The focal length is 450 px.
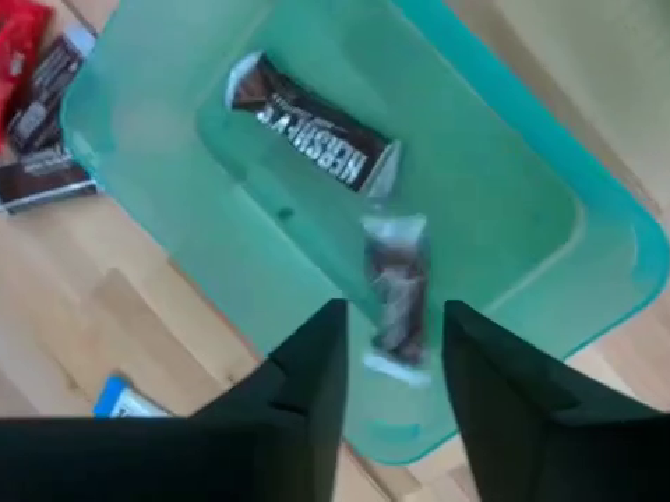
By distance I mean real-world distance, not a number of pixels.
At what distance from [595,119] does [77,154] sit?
0.651ft

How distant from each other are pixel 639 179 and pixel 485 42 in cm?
8.2

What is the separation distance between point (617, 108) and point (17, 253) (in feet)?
1.087

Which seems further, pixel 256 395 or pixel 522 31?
pixel 522 31

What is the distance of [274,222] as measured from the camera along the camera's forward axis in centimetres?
22.6

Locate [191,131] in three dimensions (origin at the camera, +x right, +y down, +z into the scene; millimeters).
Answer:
(-70, -59, 226)

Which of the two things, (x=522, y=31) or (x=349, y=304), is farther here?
(x=349, y=304)

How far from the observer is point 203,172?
8.68 inches

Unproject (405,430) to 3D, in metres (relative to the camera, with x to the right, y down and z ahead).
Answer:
(0.028, 0.071, 0.178)

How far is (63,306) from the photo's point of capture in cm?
28.6

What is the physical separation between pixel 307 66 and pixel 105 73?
81 mm

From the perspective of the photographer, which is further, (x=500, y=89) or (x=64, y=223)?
(x=64, y=223)

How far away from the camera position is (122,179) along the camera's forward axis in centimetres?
17.8

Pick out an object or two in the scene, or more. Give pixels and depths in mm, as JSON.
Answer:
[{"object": "blurred black candy", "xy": [397, 292], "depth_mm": 202}]

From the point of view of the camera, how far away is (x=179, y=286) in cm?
25.5

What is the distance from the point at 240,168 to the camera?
225 mm

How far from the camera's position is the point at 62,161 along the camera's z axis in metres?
0.249

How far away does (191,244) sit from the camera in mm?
189
